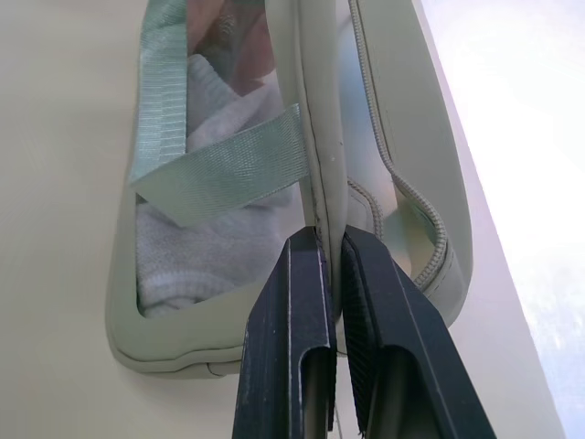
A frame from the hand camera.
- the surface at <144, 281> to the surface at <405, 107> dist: 5 inches
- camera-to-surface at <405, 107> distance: 5 inches
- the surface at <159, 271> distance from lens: 6 inches
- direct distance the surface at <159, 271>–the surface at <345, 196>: 4 inches
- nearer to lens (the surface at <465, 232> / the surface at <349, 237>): the surface at <349, 237>
